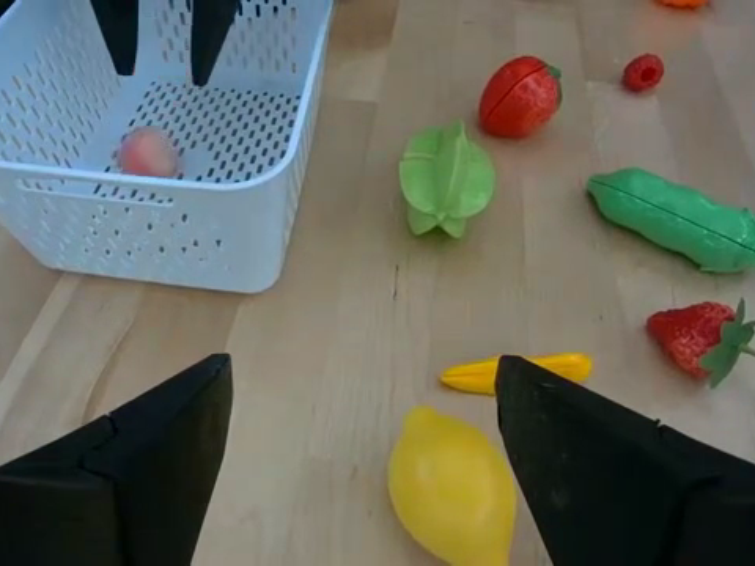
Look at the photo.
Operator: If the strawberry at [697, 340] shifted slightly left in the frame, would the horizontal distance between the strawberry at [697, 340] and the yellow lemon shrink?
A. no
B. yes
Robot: B.
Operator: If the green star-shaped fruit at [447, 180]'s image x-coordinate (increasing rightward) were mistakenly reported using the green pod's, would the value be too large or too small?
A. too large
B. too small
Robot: A.
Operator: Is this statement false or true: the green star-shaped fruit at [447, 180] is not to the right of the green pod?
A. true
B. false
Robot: A.
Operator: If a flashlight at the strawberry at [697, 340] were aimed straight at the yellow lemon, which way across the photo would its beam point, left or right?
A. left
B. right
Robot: A.
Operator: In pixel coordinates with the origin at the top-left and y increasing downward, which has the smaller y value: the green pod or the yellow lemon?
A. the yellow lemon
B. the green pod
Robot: B.
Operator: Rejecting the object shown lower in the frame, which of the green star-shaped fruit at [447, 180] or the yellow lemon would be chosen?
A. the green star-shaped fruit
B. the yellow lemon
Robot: A.
